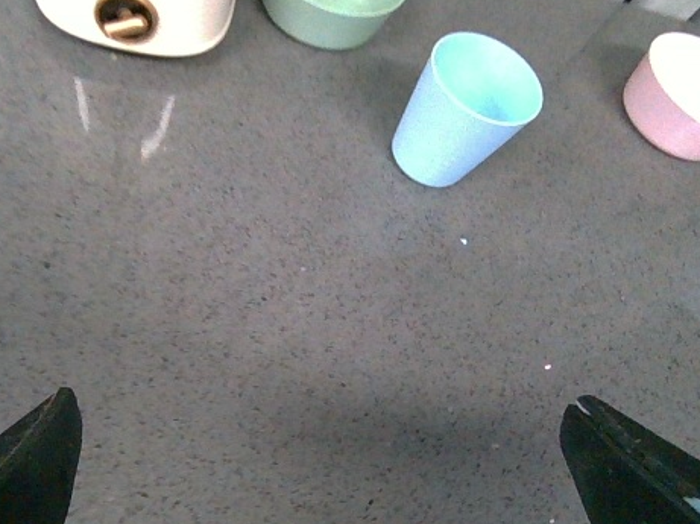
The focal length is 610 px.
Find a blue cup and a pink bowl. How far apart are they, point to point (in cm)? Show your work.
Blue cup: at (477, 94), depth ~ 41.9 cm
Pink bowl: at (679, 69), depth ~ 54.8 cm
Gap in the image plane ~ 24.1 cm
Depth gap = 54.8 - 41.9 = 12.9 cm
Distance = sqrt(gap in the image plane**2 + depth gap**2) = sqrt(24.1**2 + 12.9**2) = 27.3 cm
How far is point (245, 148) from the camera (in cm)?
41.1
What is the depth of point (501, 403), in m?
0.365
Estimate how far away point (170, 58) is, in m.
0.432
